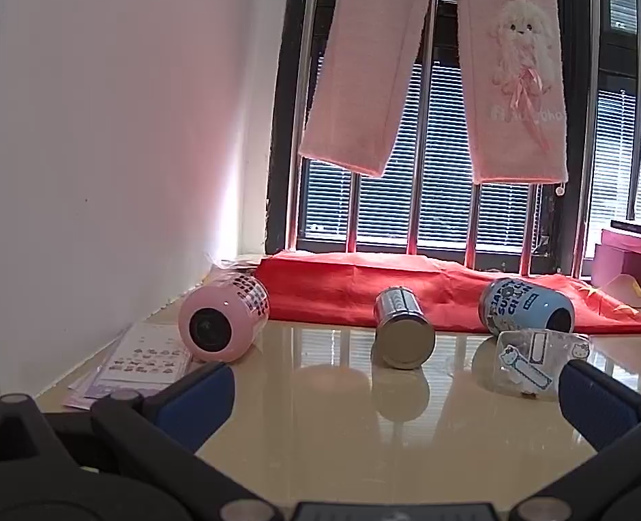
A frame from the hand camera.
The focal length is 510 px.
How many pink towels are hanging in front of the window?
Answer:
Two pink towels are hanging there.
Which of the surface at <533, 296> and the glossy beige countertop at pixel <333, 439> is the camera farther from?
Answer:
The surface at <533, 296>.
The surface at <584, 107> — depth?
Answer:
102.9 centimeters.
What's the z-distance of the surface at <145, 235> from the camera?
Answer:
64.7 centimeters.
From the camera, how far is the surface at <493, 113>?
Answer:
94.8 centimeters.
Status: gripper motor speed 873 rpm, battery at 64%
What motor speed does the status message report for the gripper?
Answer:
The gripper motor speed is reported as 873 rpm.
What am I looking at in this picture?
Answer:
A gripper's two dark jaws reach over a glossy beige surface where a pink bottle, a can, a blue container and a clear cup lie on their sides, with a red cloth and a barred window behind them.
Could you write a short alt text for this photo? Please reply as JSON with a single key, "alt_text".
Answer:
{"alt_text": "A robot gripper's view of a shiny beige surface with containers lying on their sides, beneath a barred window hung with pink towels."}
